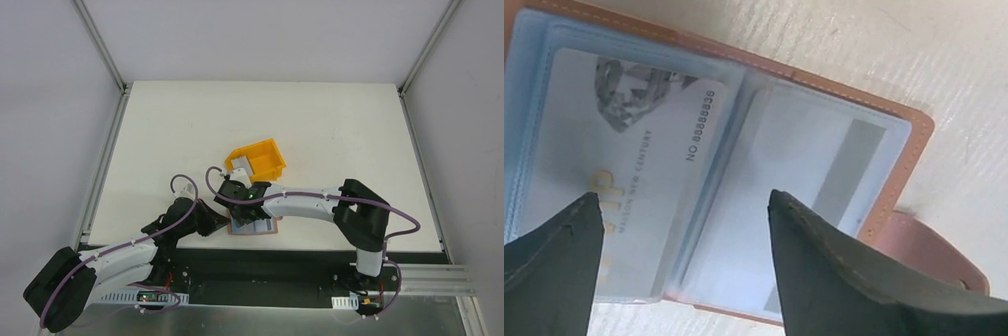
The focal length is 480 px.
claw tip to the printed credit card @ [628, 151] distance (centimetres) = 2.4
